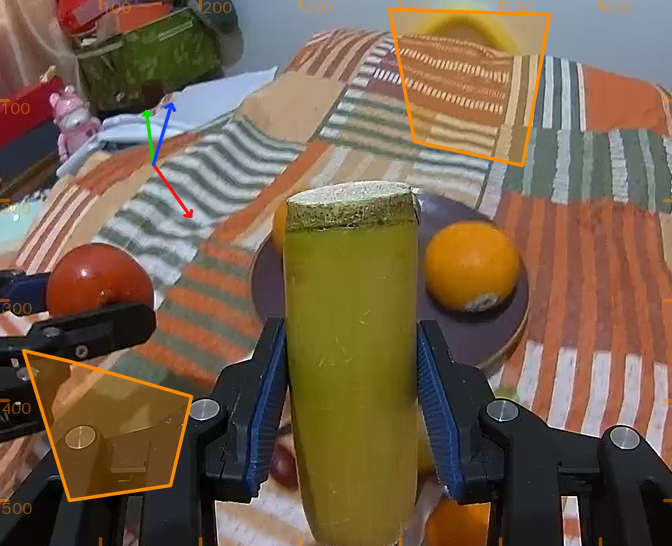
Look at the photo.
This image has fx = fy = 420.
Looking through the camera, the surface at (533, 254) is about 0.307 m away.
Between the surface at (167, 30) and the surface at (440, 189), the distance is 1.384 m.
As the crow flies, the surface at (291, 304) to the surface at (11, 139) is 1.102 m.
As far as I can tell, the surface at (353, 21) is 1.234 m from the camera.
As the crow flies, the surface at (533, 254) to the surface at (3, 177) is 1.156 m.
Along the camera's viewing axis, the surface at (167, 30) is 1.251 m out.
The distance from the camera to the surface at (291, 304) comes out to 0.106 m.
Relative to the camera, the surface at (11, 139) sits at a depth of 0.776 m.
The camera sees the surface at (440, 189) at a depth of 0.386 m.
